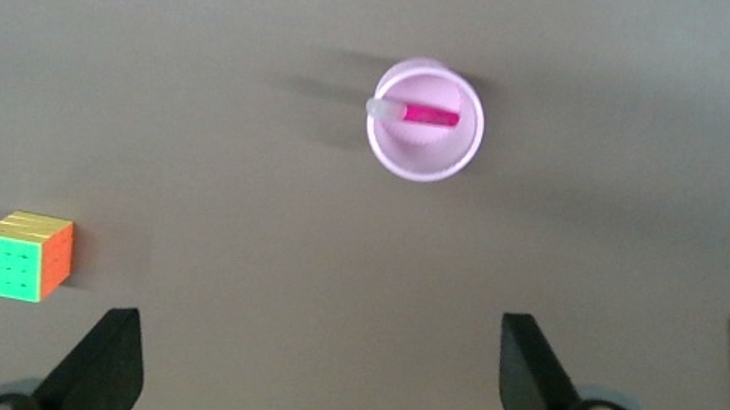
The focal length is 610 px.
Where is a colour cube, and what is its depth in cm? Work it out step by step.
Pixel: (26, 256)
Opposite edges: (19, 299), (29, 213)
Span in pixels = sqrt((29 - 19)^2 + (299 - 213)^2) = 87 px
Actual span: about 8.3 cm
Distance = focal length * actual span / span in pixels = 610 * 8.3 / 87 = 58.2 cm
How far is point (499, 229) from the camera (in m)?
0.59
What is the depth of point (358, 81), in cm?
56.8
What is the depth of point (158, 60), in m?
0.57
